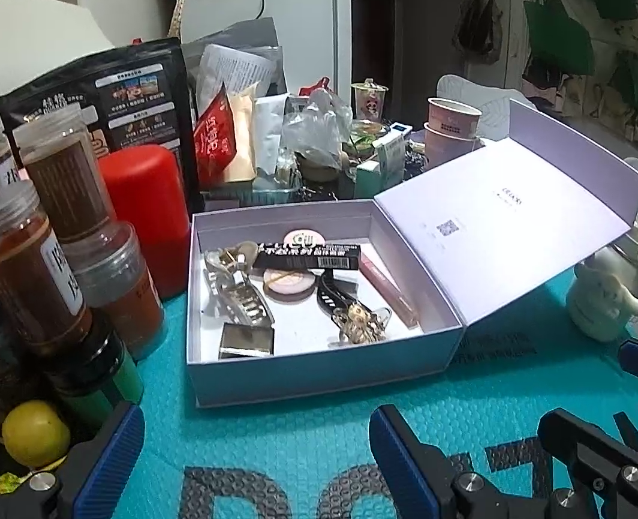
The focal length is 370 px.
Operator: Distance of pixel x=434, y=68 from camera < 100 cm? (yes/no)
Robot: No
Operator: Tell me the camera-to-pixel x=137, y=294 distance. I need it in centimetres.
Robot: 28.4
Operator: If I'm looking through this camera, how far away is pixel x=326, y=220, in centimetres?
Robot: 45.7
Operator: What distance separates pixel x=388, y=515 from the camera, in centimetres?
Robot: 20.9
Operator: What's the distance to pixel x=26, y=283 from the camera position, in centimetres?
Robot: 17.6
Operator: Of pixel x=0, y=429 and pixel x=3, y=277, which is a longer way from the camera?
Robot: pixel x=0, y=429
